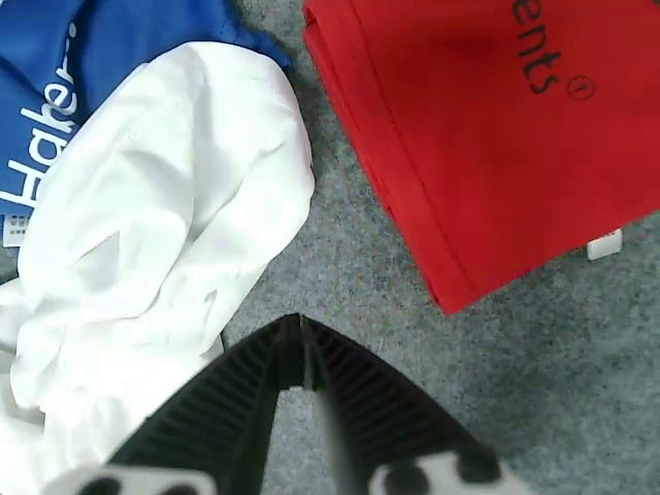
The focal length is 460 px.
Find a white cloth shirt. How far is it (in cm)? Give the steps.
Location: (168, 205)
Endpoints: (36, 206), (217, 334)
Size in pixels = sqrt((217 - 36)^2 + (334 - 206)^2) = 222 px
Real size: about 9.2 cm
Depth = focal length * real size / size in pixels = 460 * 9.2 / 222 = 19.1 cm
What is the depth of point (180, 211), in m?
0.183
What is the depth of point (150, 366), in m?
0.210
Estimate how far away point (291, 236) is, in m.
0.209
